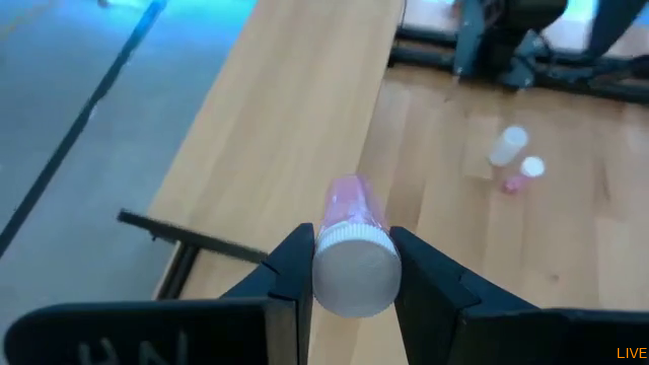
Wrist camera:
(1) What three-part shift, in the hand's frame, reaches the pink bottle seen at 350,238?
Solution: 0.4 cm to the left, 1.3 cm up and 2.0 cm back
